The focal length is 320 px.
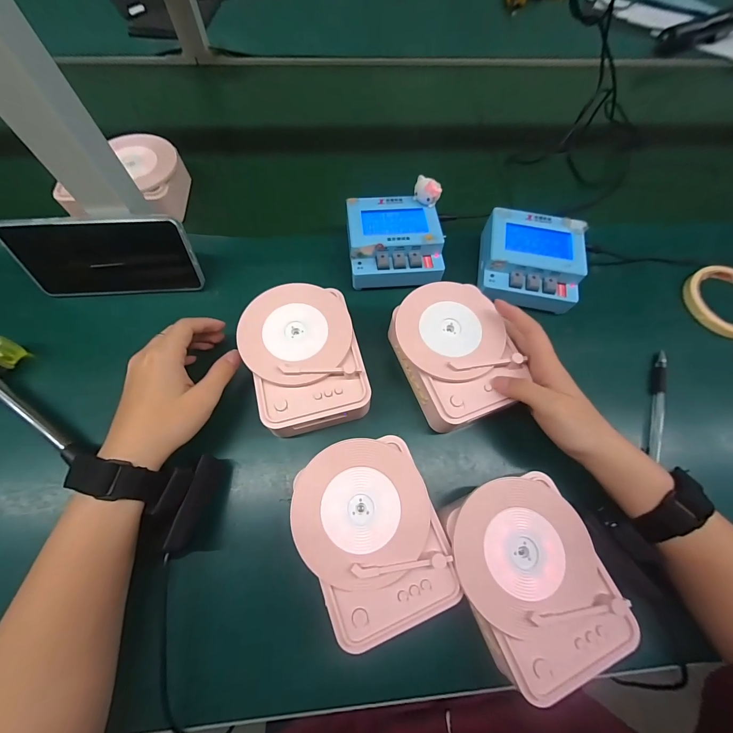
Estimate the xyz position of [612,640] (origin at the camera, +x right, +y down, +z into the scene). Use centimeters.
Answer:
(16.9, 18.8, 22.2)

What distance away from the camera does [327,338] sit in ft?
0.970

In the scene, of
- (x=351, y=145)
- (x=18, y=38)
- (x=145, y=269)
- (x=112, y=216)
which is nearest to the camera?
(x=18, y=38)

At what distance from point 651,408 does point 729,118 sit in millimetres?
867

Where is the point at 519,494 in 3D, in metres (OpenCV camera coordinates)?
(0.119, 0.099, 0.250)

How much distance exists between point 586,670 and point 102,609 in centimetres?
33.4

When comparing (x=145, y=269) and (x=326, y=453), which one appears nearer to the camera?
(x=326, y=453)

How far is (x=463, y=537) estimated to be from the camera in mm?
236

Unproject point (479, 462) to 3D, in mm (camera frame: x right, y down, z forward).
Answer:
(106, 91, 305)

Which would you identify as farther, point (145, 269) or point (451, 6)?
point (451, 6)

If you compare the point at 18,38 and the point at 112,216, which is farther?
the point at 112,216

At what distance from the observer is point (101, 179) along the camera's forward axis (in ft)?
0.907

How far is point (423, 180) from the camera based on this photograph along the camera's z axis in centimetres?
35.2

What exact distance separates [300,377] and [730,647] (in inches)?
15.07

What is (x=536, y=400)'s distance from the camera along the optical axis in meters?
0.263

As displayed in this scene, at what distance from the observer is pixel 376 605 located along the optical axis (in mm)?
224

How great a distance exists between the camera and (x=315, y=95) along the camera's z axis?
1.958 feet

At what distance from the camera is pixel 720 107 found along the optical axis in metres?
0.704

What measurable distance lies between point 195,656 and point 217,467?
5.14 inches

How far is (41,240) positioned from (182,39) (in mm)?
425

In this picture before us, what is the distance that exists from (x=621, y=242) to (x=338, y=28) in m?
0.795

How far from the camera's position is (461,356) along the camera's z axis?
0.954 feet

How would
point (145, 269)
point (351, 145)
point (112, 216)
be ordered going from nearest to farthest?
1. point (112, 216)
2. point (145, 269)
3. point (351, 145)
